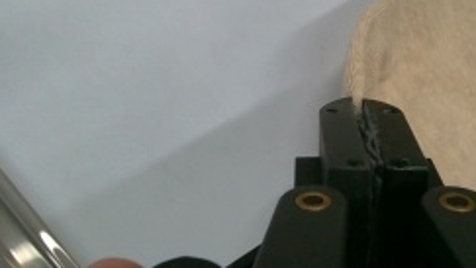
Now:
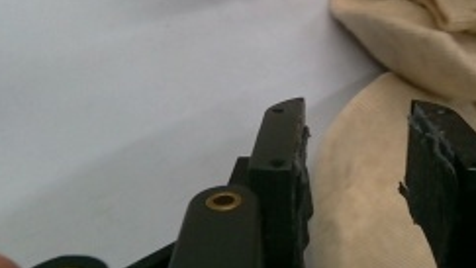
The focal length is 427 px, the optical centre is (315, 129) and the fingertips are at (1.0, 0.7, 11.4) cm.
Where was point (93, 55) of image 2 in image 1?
out of view
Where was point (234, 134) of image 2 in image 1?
[287, 71]
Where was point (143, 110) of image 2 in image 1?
[188, 50]
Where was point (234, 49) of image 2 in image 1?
out of view
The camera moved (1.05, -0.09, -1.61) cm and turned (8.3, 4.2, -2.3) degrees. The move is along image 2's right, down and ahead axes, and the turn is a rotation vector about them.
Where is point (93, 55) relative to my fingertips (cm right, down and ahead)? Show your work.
Same point in image 1: out of view, so can't triangulate
Depth ≈ 14.5 cm
Right of the camera = (x − centre x) × depth ÷ focal length = (93 − 315) × 14.5 ÷ 427 = -7.5 cm
Down from the camera = (y − centre y) × depth ÷ focal length = (55 − 129) × 14.5 ÷ 427 = -2.5 cm
From the fingertips = (right, down, depth) − fingertips = (-7.5, -2.5, 14.5) − (1.0, 0.7, 11.4) = (-8.5, -3.2, 3.1) cm
Between the fingers? no
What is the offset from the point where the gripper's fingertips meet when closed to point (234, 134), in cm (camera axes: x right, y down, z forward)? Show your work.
Same point in image 1: (287, 71)
Lens distortion: small
Corrected for the turn = (287, 71) rotated by (-8.3, -4.2, 2.3) degrees = (257, 131)
Disparity in x = 257 − 234 = 23 px
Pixels from centre = 257 − 315 = -58 px
Depth = (focal length × move right − pixels from centre × move ahead) ÷ disparity = (427 × 1.05 − (-58) × (-1.61)) ÷ 23 = (448.35 − 93.38) ÷ 23 = 354.97 ÷ 23 = 15.4 cm
Right of the camera = (x − centre x) × depth ÷ focal length = (234 − 315) × 15.4 ÷ 427 = -2.9 cm
Down from the camera = (y − centre y) × depth ÷ focal length = (134 − 129) × 15.4 ÷ 427 = 0.2 cm
From the fingertips = (right, down, depth) − fingertips = (-2.9, 0.2, 15.4) − (1.0, 0.7, 11.4) = (-3.9, -0.5, 4.0) cm
Between the fingers? no
